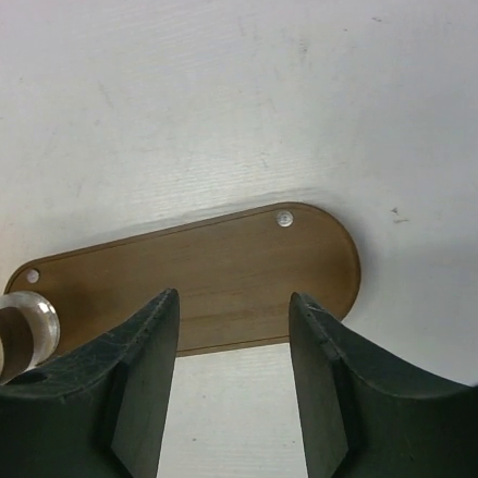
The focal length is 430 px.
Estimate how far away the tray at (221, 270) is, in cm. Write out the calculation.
Actual span: about 10.0 cm
Edge pixels: (171, 228), (200, 353)
Apparent span = sqrt((200 - 171)^2 + (353 - 228)^2) = 128 px
Distance = focal length * actual span / apparent span = 430 * 10.0 / 128 = 33.6 cm
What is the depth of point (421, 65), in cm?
29.5
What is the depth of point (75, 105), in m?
0.366
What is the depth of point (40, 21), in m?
0.366
